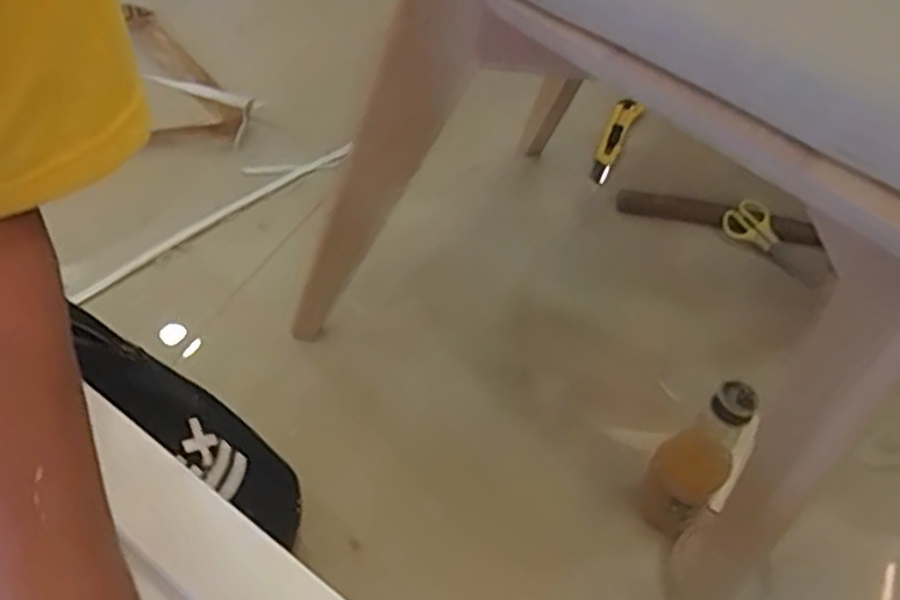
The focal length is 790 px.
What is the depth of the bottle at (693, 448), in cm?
62.8
